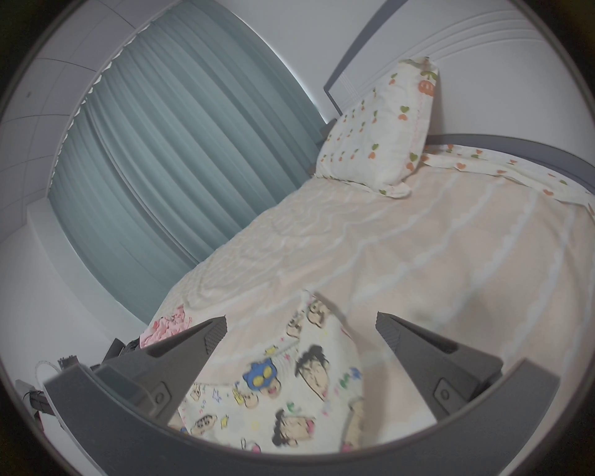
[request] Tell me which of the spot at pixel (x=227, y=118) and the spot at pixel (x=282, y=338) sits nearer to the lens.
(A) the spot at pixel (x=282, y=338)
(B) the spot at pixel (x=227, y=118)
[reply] (A) the spot at pixel (x=282, y=338)
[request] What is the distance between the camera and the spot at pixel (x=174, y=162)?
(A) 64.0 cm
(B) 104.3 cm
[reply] (B) 104.3 cm
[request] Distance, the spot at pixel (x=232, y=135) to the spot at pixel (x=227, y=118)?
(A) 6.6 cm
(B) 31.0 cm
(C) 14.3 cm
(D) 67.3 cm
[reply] (C) 14.3 cm
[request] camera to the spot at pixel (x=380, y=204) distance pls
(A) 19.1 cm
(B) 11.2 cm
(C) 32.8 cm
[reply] (C) 32.8 cm
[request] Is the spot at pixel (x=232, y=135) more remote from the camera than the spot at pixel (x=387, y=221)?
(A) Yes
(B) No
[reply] (A) Yes
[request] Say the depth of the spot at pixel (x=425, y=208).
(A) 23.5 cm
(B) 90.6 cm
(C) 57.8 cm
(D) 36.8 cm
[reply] (A) 23.5 cm
